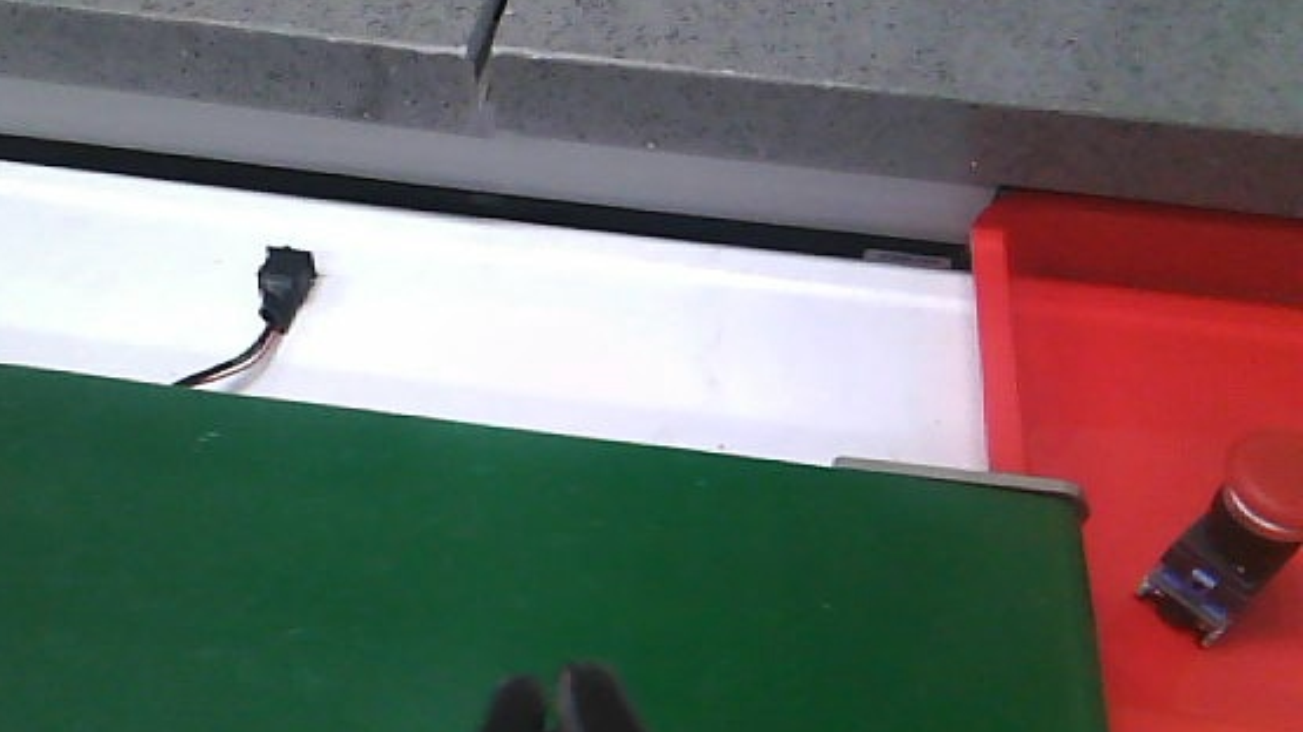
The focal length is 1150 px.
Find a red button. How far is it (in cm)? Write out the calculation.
Location: (1264, 465)
Edge pixels: (1264, 432), (1264, 536)
Size in pixels = 536 - 432 = 104 px
Actual size ≈ 3.3 cm
Depth = focal length * actual size / size in pixels = 1150 * 3.3 / 104 = 36.5 cm
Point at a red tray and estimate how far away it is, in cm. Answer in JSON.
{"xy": [1139, 324], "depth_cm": 50.1}
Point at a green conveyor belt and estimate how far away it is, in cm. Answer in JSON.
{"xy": [214, 618], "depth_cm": 34.1}
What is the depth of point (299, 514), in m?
0.361
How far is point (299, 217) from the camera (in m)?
0.544
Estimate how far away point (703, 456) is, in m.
0.373
